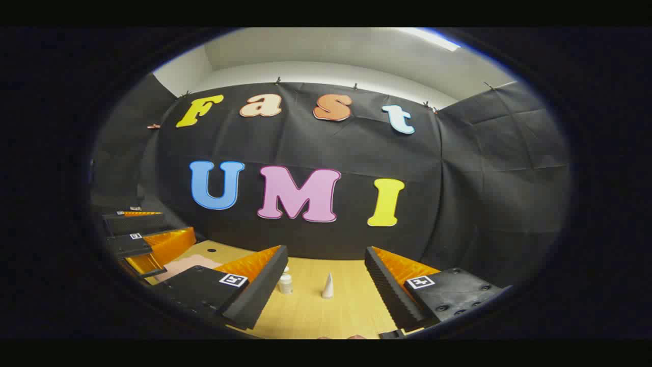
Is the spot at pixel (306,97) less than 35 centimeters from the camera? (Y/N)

N.

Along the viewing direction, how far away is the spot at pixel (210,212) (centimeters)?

64.8 centimeters.

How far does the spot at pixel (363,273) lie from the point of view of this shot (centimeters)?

63.7 centimeters.

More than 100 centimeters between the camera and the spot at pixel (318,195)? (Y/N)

N.

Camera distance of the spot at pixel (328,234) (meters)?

0.723 meters.

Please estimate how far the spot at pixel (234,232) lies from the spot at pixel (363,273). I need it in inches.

27.5 inches.

